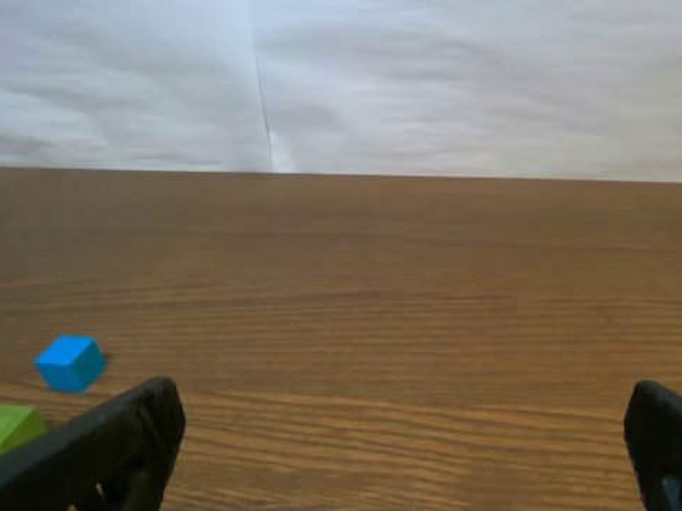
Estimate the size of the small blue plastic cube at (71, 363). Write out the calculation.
Actual span ≈ 3.7 cm
Opposite edges: (54, 344), (90, 384)
Span in pixels = √((90 − 54)² + (384 − 344)²) = 54 px
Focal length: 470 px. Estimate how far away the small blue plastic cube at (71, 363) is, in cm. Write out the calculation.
Depth = focal length × actual span / span in pixels = 470 × 3.7 / 54 = 32.2 cm
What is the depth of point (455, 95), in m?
0.574
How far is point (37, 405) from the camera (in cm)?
31.3
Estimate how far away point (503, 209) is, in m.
0.555
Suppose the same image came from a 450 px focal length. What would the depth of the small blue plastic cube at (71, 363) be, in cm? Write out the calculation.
Depth = focal length × actual span / span in pixels = 450 × 3.7 / 54 = 30.8 cm
